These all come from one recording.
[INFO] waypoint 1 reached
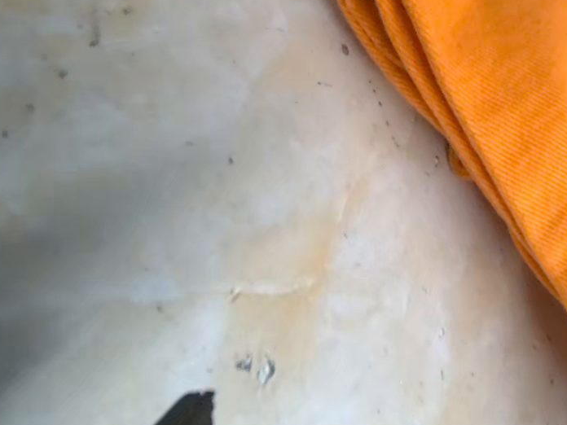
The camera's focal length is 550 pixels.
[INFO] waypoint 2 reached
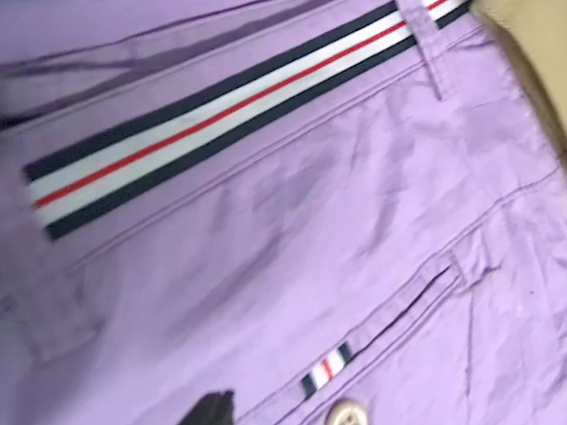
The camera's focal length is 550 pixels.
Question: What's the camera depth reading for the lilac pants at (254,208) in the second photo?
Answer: The lilac pants at (254,208) in the second photo is at a depth of 18.6 cm.

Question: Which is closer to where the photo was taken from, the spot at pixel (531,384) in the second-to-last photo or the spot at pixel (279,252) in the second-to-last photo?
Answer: For the spot at pixel (531,384) in the second-to-last photo versus the spot at pixel (279,252) in the second-to-last photo, closer to the camera is the spot at pixel (279,252) in the second-to-last photo.

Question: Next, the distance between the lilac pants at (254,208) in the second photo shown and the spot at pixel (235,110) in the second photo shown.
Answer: The vector from the lilac pants at (254,208) in the second photo shown to the spot at pixel (235,110) in the second photo shown has a length of 3.0 cm.

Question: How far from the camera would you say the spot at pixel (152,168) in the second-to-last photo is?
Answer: Relative to the camera, the spot at pixel (152,168) in the second-to-last photo sits at a depth of 14.0 cm.

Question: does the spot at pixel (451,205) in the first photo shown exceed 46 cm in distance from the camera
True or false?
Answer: false

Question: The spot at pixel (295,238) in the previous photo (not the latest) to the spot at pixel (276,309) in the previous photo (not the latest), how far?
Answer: A string stretched from the spot at pixel (295,238) in the previous photo (not the latest) to the spot at pixel (276,309) in the previous photo (not the latest) would measure 1.8 cm.

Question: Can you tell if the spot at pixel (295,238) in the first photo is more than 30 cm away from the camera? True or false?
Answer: false

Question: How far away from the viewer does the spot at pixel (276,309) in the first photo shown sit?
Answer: Relative to the camera, the spot at pixel (276,309) in the first photo shown sits at a depth of 15.5 cm.

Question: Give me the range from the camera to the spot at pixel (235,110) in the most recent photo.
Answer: The spot at pixel (235,110) in the most recent photo appears at a camera distance of 18.6 cm.

